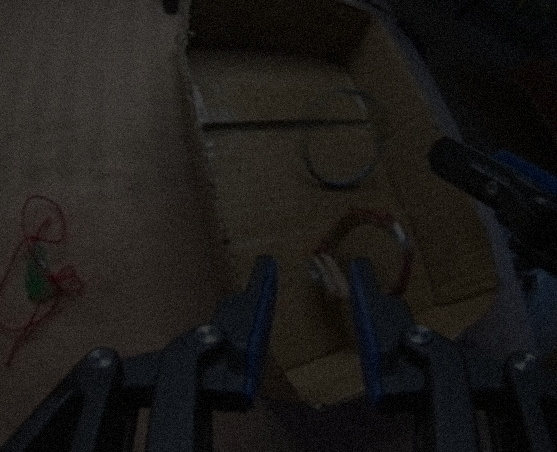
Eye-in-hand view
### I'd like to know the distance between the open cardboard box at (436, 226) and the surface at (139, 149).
~216 mm

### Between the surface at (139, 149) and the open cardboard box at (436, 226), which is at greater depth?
The open cardboard box at (436, 226)

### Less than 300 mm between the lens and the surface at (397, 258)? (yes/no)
Yes

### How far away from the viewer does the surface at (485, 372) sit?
~68 mm

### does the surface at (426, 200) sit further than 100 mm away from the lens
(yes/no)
Yes

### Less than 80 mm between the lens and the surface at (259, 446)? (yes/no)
No

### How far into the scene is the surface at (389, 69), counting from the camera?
~261 mm

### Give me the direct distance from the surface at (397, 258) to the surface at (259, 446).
~162 mm

